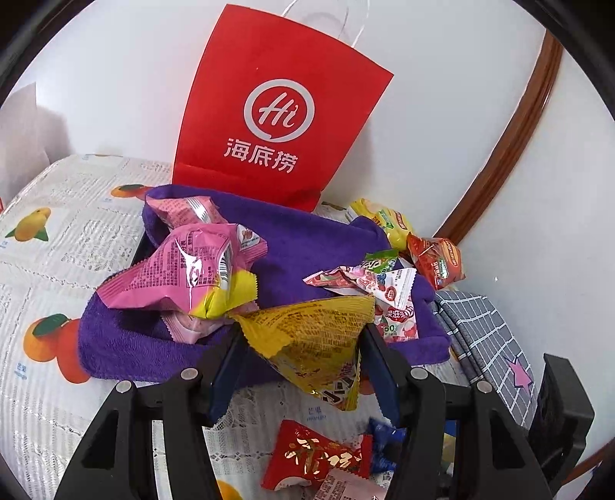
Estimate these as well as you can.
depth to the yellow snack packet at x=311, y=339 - 9.2 cm
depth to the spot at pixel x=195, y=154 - 25.7 cm
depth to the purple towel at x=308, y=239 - 32.6 cm
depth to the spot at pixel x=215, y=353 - 8.3 cm
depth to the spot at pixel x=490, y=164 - 46.5 cm
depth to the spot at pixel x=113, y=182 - 25.1 cm
